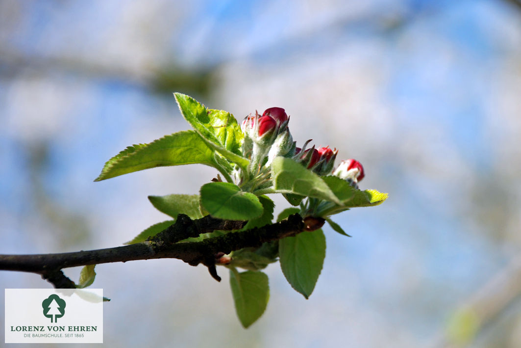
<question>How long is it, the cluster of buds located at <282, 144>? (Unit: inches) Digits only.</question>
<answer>1.6</answer>
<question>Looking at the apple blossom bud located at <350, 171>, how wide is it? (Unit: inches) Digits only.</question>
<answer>0.4</answer>
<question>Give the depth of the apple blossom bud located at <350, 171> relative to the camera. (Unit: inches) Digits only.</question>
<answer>8.5</answer>
